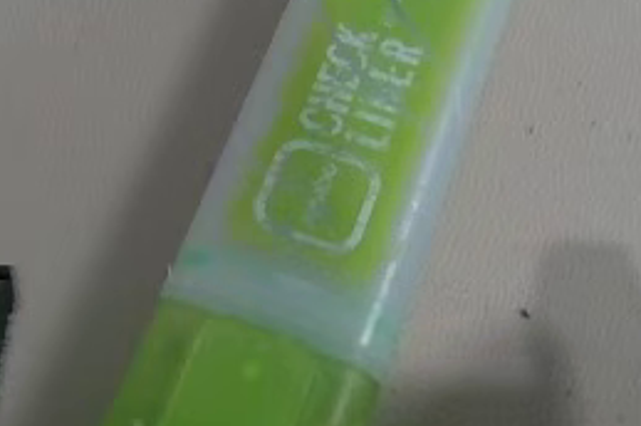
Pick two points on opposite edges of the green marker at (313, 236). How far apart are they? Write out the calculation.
Actual span: about 2.4 cm
Edges: (206, 198), (418, 274)
Apparent span = sqrt((418 - 206)^2 + (274 - 198)^2) = 225 px
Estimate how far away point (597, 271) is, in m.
0.117
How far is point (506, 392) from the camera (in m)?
0.110
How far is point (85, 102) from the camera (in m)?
0.133
